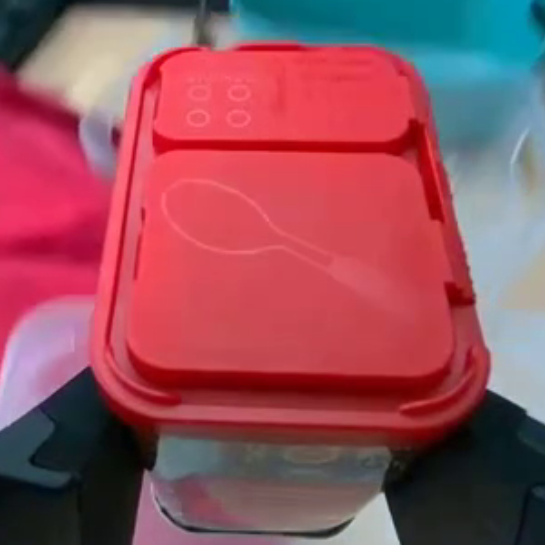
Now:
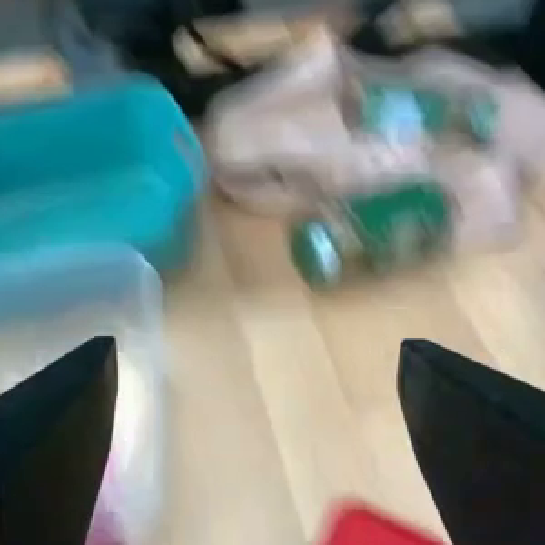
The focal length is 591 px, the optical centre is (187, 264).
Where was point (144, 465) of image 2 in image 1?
hidden
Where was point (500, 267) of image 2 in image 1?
out of view
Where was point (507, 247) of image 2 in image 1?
out of view
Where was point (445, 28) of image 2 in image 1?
out of view
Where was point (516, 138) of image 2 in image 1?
out of view
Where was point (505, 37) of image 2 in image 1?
out of view
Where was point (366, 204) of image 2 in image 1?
out of view
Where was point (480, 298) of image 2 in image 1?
out of view
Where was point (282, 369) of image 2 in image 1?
out of view
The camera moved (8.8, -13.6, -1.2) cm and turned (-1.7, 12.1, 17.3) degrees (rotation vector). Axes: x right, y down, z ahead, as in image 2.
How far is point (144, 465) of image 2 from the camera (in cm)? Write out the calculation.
Match in image 1: hidden, so can't triangulate
Estimated depth ≈ 32.7 cm
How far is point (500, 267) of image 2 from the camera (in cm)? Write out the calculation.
Match in image 1: out of view, so can't triangulate
Estimated depth ≈ 40.2 cm
